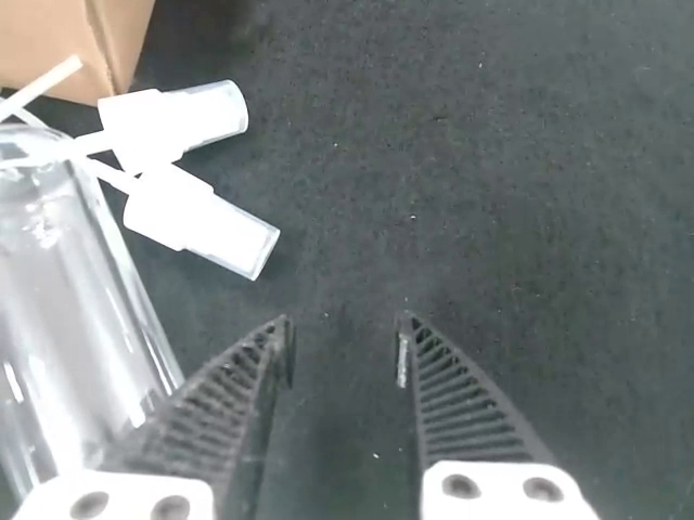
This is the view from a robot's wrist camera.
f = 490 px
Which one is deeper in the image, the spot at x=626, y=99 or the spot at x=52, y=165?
spot at x=626, y=99
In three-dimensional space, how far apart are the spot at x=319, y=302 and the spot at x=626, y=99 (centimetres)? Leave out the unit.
17
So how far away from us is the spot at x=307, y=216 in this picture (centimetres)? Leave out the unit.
17
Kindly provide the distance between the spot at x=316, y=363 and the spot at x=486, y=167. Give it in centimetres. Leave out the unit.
10
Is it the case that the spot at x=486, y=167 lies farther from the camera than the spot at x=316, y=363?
yes
